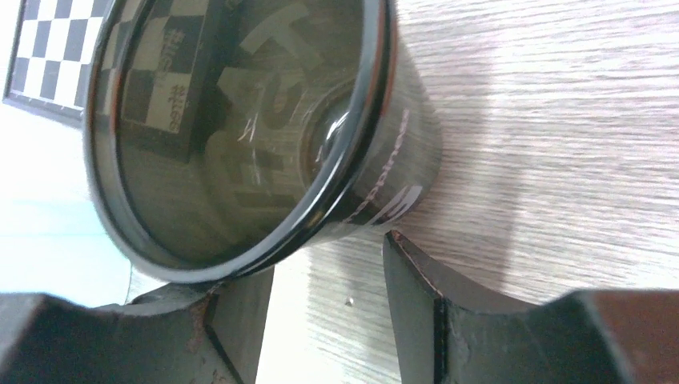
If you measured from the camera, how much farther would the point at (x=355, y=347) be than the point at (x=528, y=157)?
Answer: The camera's distance to the point at (x=355, y=347) is greater than its distance to the point at (x=528, y=157) by 28 mm.
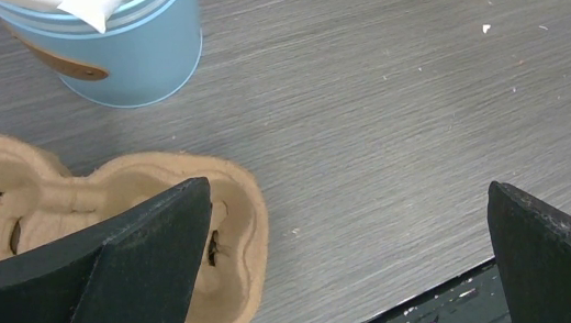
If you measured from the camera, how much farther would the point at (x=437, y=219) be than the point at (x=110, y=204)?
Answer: The camera's distance to the point at (x=437, y=219) is greater than its distance to the point at (x=110, y=204) by 103 mm.
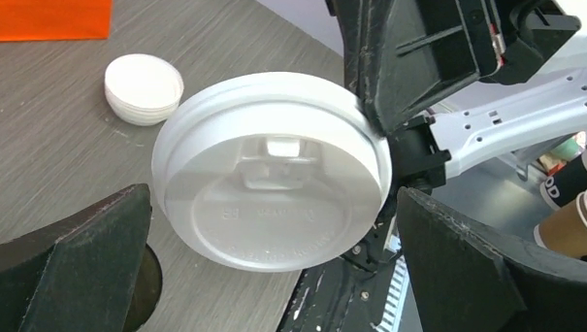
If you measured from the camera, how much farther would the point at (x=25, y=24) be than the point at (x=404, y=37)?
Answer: The camera's distance to the point at (x=25, y=24) is greater than its distance to the point at (x=404, y=37) by 311 mm.
